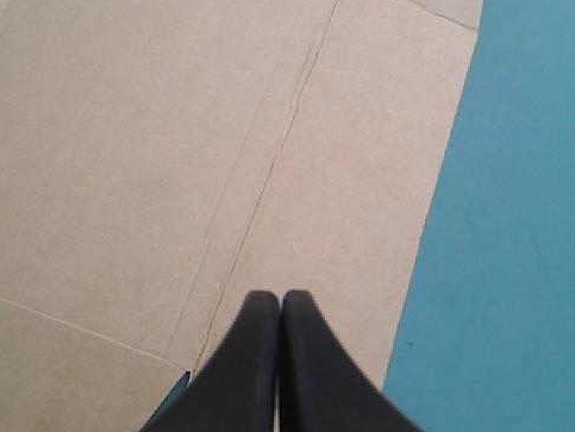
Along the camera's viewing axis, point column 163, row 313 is 31.1 cm out.
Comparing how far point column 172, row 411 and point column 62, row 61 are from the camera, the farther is point column 62, row 61.
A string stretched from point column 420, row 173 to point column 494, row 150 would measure 5.6 cm.
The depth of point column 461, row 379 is 33.8 cm.
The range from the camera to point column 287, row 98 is 36.2 cm.
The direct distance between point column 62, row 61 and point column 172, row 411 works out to 30.5 cm.
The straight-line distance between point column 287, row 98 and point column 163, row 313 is 14.9 cm.
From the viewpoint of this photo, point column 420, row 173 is 36.8 cm away.
